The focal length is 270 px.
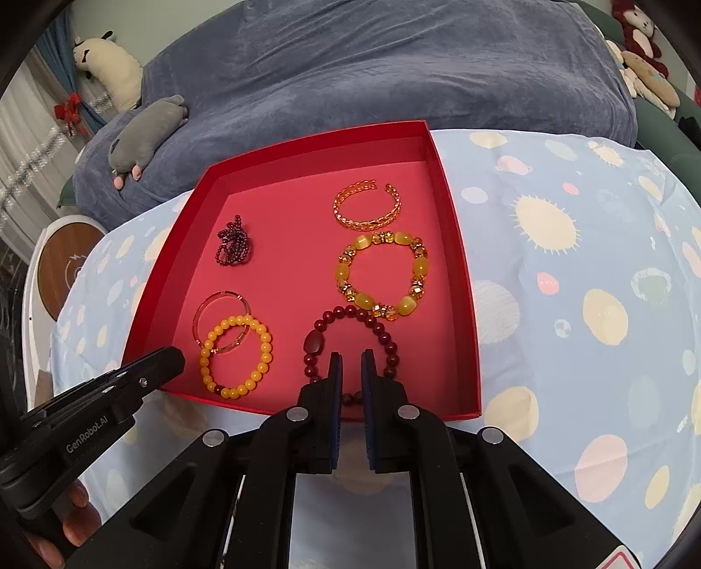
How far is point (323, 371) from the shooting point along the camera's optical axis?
0.543 feet

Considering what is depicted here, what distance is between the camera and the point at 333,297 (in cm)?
19.2

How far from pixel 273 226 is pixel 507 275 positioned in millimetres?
207

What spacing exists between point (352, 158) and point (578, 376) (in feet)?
0.905

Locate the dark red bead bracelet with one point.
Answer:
(350, 345)

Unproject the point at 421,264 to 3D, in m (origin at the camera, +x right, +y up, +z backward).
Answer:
(0.049, 0.022, -0.186)

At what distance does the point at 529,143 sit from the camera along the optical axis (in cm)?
24.1

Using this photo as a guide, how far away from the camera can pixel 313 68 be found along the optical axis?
0.722 metres

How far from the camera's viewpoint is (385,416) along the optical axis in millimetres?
80

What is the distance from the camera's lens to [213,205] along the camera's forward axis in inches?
10.70

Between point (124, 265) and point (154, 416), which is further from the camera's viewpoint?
point (124, 265)

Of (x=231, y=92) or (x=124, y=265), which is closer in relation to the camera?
(x=124, y=265)

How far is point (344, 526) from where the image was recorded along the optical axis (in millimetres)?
113

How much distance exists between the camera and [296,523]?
11.8 cm

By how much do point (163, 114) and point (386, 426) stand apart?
51.86 inches

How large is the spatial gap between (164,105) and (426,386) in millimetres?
1368

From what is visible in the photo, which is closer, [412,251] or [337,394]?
[337,394]

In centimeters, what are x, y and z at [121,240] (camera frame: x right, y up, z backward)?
(-43.8, 10.3, -37.1)
